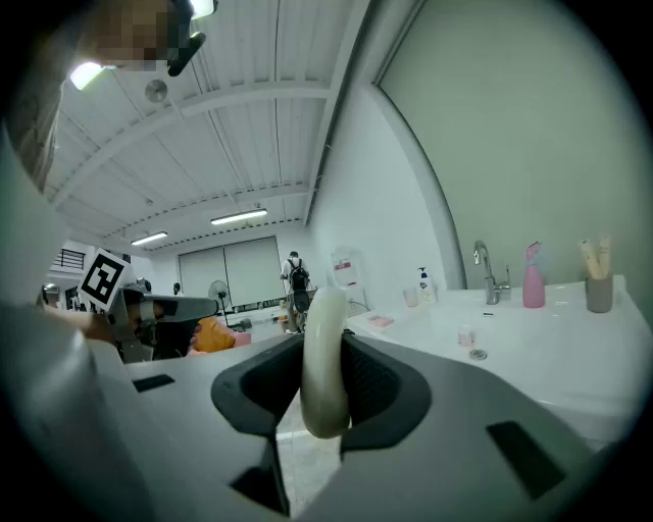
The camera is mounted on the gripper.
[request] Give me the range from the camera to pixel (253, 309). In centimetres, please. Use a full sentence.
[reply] The range from the camera to pixel (253, 309) is 453 centimetres.
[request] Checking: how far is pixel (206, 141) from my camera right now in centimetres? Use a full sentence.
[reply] Pixel (206, 141) has a depth from the camera of 140 centimetres.
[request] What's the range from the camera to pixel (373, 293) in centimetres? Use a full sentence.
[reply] Pixel (373, 293) has a depth from the camera of 155 centimetres.
